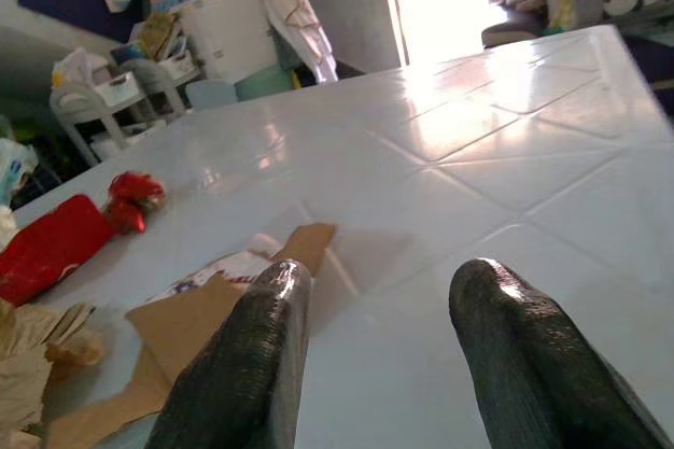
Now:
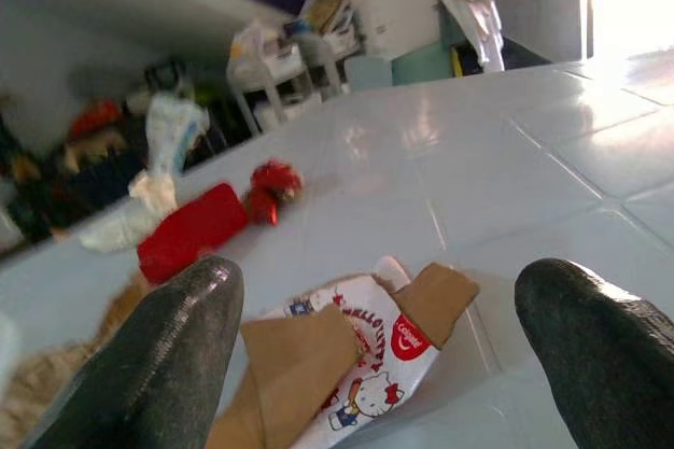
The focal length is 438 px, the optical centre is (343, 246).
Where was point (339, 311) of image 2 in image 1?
[223, 281]
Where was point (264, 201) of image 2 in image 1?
[127, 210]
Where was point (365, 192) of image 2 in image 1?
[229, 190]
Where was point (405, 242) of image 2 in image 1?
[273, 221]
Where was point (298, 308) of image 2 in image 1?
[183, 287]
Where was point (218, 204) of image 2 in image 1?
[76, 216]
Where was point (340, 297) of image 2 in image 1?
[222, 271]
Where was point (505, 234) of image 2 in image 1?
[355, 200]
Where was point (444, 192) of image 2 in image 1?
[300, 178]
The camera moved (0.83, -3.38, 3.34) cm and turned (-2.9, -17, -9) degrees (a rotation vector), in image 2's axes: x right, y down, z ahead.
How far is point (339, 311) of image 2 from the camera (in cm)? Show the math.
Same point in image 1: (223, 281)
Lens distortion: small
With the camera's turn undone = (223, 281) rotated by (2.9, 17, 9) degrees = (353, 249)
Disparity in y = 249 - 311 = -62 px
Pixels from centre = 249 - 246 = 3 px
Depth = (focal length * move down - pixels from centre * move ahead) / disparity = (438 * (-3.38) - 3 * 3.34) / (-62) = (-1480.44 - 10.02) / (-62) = -1490.46 / (-62) = 24.0 cm
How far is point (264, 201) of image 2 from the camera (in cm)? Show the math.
Same point in image 1: (127, 210)
Lens distortion: small
With the camera's turn undone = (127, 210) rotated by (2.9, 17, 9) degrees = (279, 171)
Disparity in y = 171 - 201 = -30 px
Pixels from centre = 171 - 246 = -75 px
Depth = (focal length * move down - pixels from centre * move ahead) / disparity = (438 * (-3.38) - (-75) * 3.34) / (-30) = (-1480.44 - (-250.5)) / (-30) = -1229.94 / (-30) = 41.0 cm
